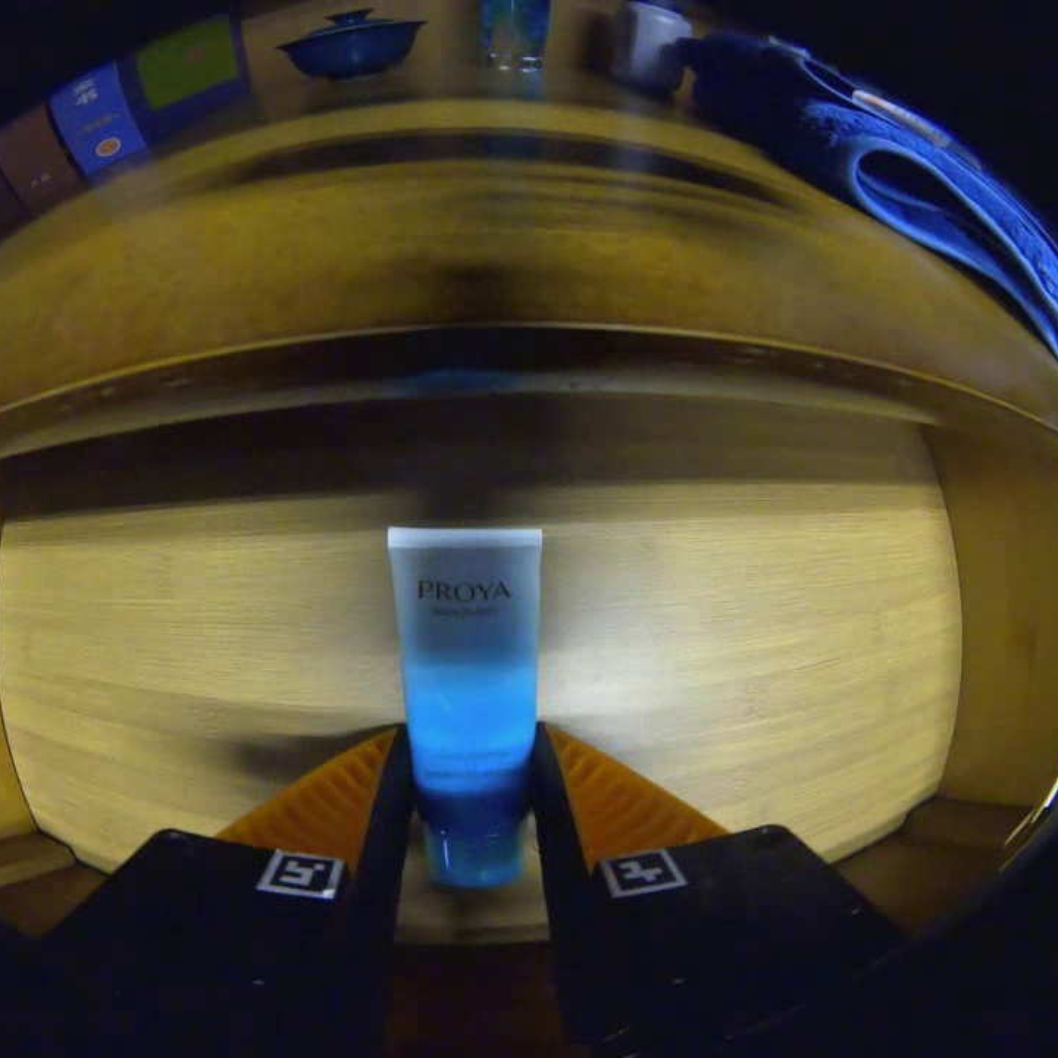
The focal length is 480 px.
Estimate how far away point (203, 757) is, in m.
0.158
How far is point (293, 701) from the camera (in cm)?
16.3
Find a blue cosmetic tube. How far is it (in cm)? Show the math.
Location: (466, 661)
Edge pixels: (406, 708), (537, 708)
Size in the image = 537 - 406 = 131 px
Actual size: about 3.6 cm
Distance from the camera = focal length * actual size / size in the image = 480 * 3.6 / 131 = 13.2 cm
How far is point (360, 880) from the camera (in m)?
0.065
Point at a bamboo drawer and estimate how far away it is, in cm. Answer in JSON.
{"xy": [773, 647], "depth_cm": 16.5}
